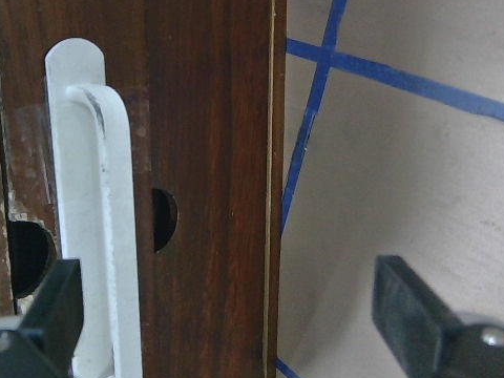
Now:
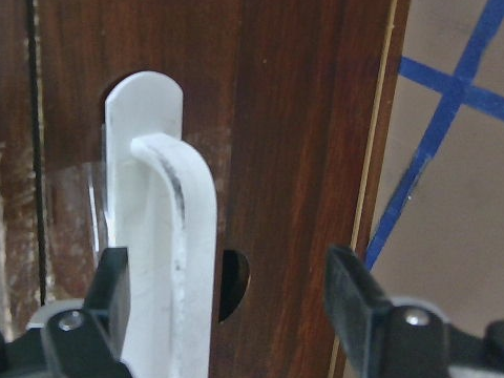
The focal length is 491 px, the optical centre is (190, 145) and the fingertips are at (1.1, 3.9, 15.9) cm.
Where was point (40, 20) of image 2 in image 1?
out of view
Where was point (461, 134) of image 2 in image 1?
[333, 91]
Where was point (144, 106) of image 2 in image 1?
[74, 63]
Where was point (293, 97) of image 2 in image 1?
[197, 66]
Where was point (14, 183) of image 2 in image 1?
out of view
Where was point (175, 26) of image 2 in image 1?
[94, 7]
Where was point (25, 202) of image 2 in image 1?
out of view
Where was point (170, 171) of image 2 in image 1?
[92, 99]
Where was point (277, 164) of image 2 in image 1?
[190, 120]
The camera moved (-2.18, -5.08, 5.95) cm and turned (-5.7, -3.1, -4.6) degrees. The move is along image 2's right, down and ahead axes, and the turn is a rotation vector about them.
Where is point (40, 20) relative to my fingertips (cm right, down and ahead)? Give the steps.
In image 1: out of view, so can't triangulate
Depth by eye: about 14.0 cm
Right of the camera = (x - centre x) * depth / focal length = (40 - 190) * 14.0 / 491 = -4.3 cm
Down from the camera = (y - centre y) * depth / focal length = (20 - 145) * 14.0 / 491 = -3.6 cm
From the fingertips = (right, down, depth) - fingertips = (-4.3, -3.6, 14.0) - (1.1, 3.9, 15.9) = (-5.4, -7.5, -1.9) cm
Between the fingers? no
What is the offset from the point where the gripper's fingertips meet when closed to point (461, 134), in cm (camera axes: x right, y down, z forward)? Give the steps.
In image 1: (333, 91)
Lens distortion: small
Corrected for the turn = (333, 91) rotated by (5.7, 3.1, 4.6) degrees = (371, 53)
Parallax in x = 371 - 461 = -90 px
Pixels from centre = 371 - 190 = 181 px
Depth = (focal length * move right - pixels from centre * move ahead) / parallax = (491 * (-2.18) - 181 * 5.95) / (-90) = (-1070.38 - 1076.95) / (-90) = -2147.33 / (-90) = 23.9 cm
Right of the camera = (x - centre x) * depth / focal length = (461 - 190) * 23.9 / 491 = 13.2 cm
Down from the camera = (y - centre y) * depth / focal length = (134 - 145) * 23.9 / 491 = -0.5 cm
From the fingertips = (right, down, depth) - fingertips = (13.2, -0.5, 23.9) - (1.1, 3.9, 15.9) = (12.1, -4.4, 8.0) cm
Between the fingers? no
